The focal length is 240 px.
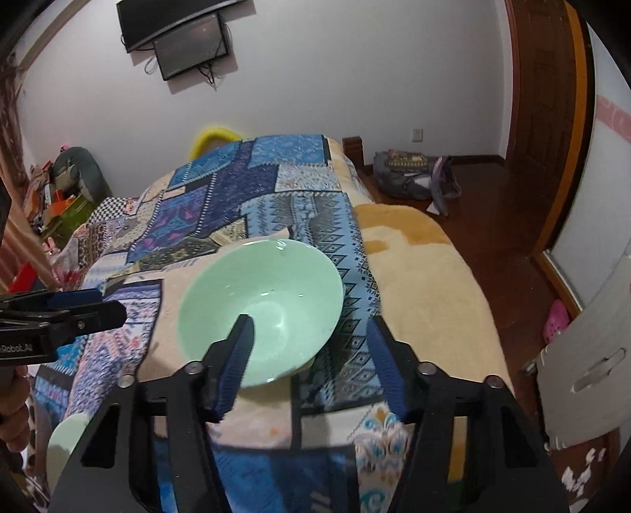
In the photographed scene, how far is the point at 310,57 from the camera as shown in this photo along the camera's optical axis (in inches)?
38.17

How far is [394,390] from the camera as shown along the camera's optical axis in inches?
2.88

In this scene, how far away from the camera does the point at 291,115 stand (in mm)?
1212

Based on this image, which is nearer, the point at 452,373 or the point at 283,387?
the point at 452,373

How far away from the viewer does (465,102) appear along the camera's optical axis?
45.24 inches

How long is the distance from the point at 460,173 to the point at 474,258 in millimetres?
867

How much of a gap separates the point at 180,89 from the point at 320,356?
59.36 inches

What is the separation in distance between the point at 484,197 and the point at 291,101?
1315 millimetres

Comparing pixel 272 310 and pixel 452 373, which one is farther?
pixel 272 310

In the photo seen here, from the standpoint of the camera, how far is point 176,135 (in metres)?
1.174

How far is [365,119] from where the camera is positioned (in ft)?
4.138

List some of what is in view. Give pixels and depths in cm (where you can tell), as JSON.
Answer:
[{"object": "bag", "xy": [410, 174], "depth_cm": 114.7}, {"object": "beige blanket", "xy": [426, 284], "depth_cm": 18.8}, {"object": "pale green bowl", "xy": [260, 308], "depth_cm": 24.2}, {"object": "wooden door", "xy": [548, 118]}]

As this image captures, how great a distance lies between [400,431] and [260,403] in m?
0.109

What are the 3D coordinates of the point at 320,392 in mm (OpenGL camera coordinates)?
(9, -99, -169)

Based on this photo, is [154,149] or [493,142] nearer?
[154,149]

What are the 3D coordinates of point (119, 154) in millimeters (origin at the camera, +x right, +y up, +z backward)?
(-1258, 715, -1143)

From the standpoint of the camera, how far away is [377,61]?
99.2 cm

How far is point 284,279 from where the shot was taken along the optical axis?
0.239m
